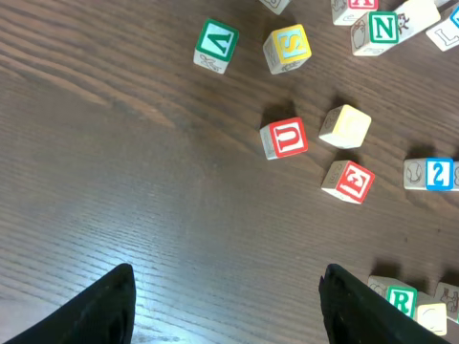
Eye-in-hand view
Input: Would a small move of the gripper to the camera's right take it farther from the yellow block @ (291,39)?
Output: no
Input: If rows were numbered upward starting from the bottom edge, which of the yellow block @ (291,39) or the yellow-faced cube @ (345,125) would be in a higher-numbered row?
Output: the yellow block
